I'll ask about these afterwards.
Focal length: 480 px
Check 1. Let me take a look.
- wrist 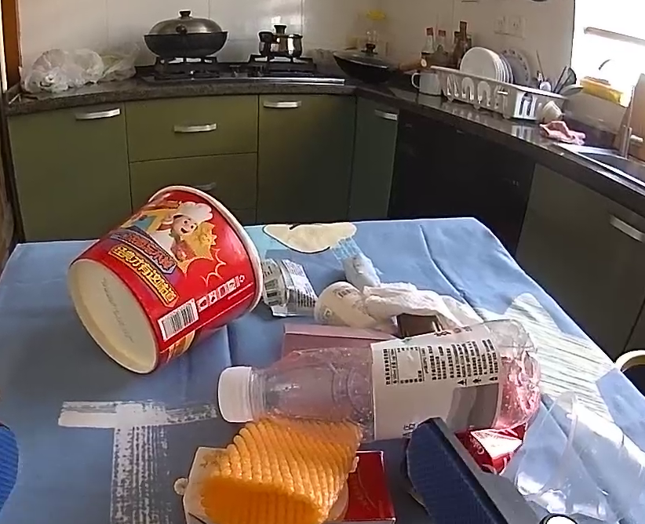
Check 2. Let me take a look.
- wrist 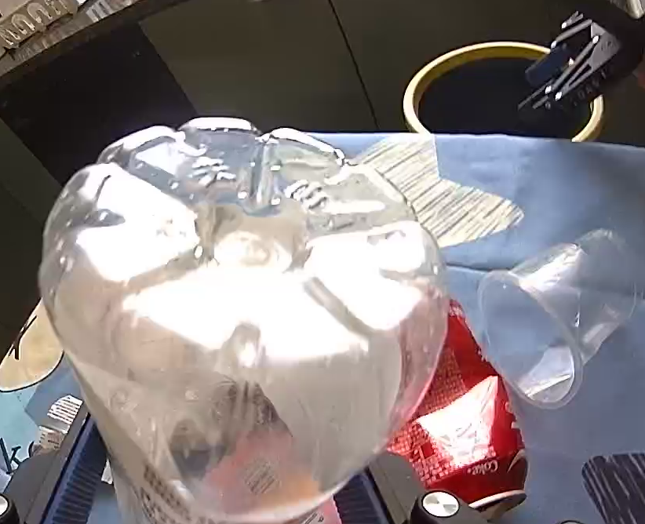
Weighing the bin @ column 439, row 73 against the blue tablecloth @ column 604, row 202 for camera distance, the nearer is the blue tablecloth.
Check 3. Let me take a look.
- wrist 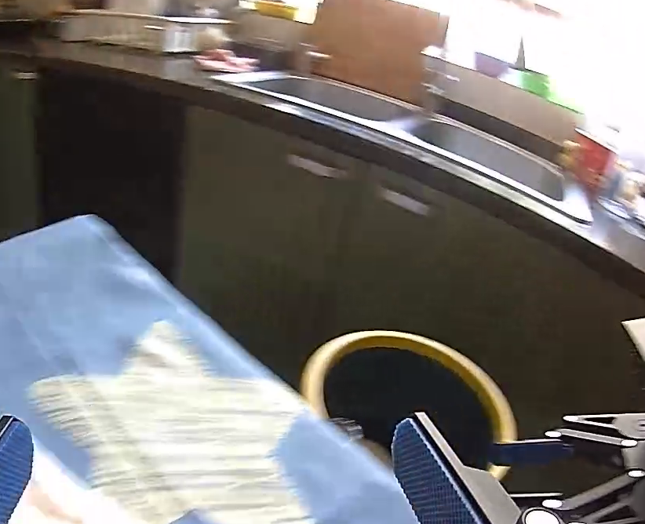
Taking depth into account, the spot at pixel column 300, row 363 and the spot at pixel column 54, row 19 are 53.8 inches apart.
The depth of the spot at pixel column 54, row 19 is 51.4 inches.
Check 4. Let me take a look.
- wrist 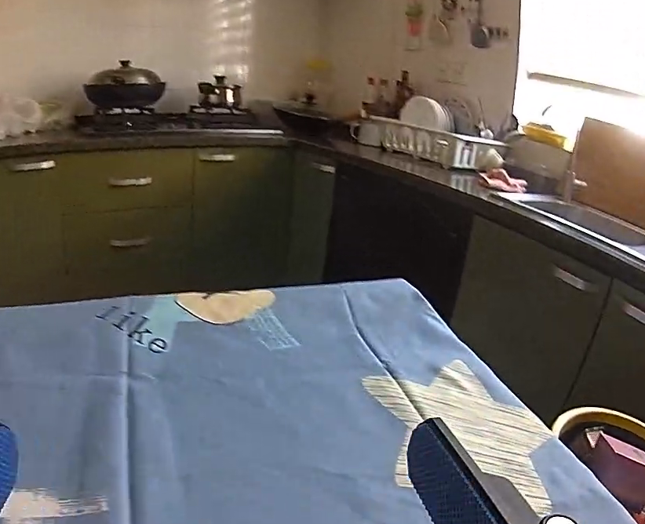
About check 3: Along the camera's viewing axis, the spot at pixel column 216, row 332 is 16.5 inches out.
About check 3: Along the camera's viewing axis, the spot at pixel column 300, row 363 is 42.1 inches out.
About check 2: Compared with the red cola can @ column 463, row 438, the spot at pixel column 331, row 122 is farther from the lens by 33.7 inches.
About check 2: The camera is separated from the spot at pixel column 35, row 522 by 2.4 inches.
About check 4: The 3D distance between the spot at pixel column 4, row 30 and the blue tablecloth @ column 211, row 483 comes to 78.3 inches.
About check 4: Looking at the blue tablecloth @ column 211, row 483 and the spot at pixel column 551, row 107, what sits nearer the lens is the blue tablecloth @ column 211, row 483.
